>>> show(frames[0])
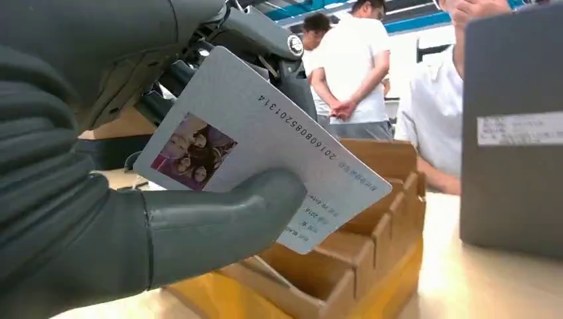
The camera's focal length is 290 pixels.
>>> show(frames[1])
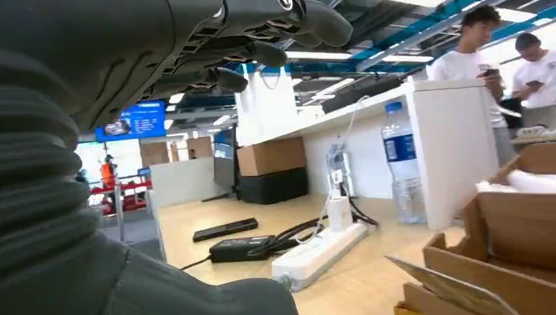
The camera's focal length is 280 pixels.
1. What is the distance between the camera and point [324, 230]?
approximately 47.4 centimeters
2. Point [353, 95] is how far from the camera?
approximately 69.2 centimeters
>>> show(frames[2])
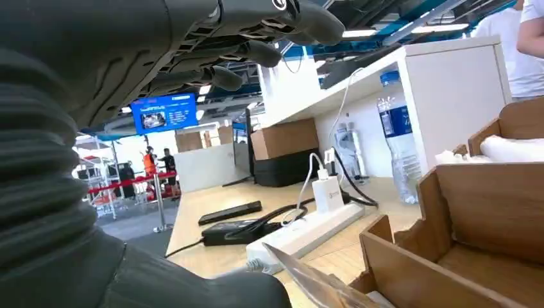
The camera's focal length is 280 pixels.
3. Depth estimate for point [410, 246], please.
approximately 17.3 centimeters
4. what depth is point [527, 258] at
approximately 14.6 centimeters
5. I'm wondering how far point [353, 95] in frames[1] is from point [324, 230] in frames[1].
approximately 36.8 centimeters
